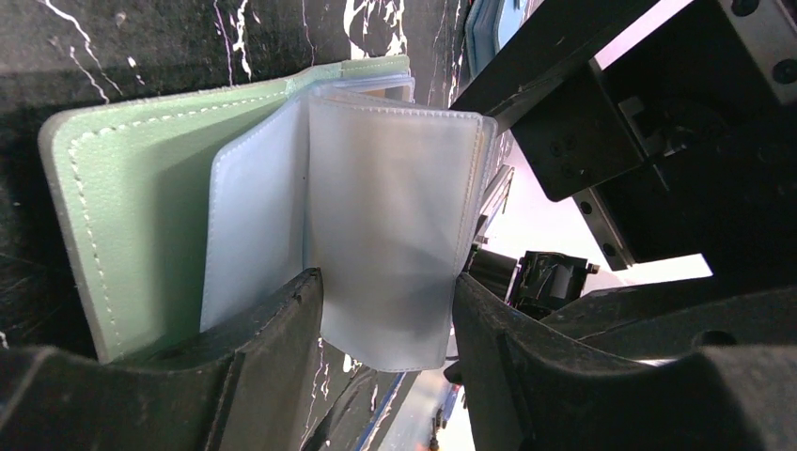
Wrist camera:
Give me the fingertip distance to the wallet at (128, 152). Use metres. Leave out the unit. -> 0.094
